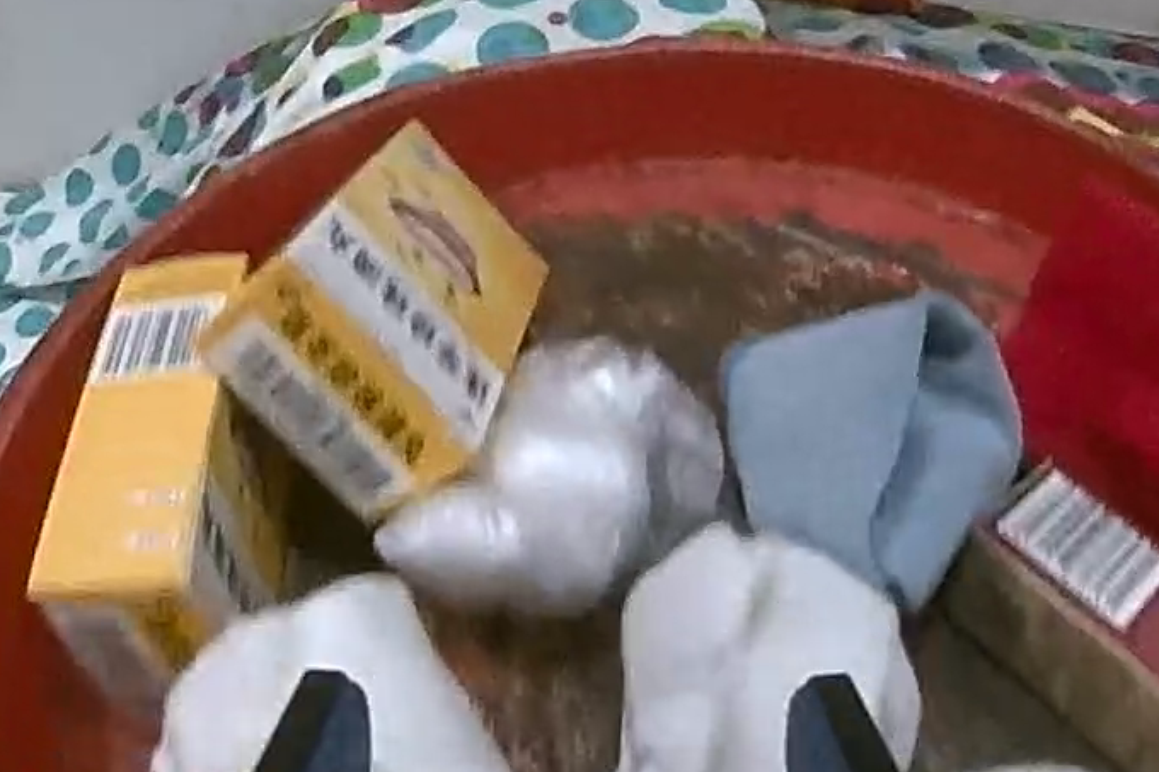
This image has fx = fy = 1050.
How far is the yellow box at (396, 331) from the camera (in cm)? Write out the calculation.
Physical size ≈ 5.0 cm
Endpoints: (300, 232), (488, 425)
Size in the image = √((488 - 300)² + (425 - 232)²) = 269 px
Depth = focal length × physical size / size in the image = 1050 × 5.0 / 269 = 19.5 cm
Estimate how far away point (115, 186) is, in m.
0.53
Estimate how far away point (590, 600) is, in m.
0.19
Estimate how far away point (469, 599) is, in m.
0.19
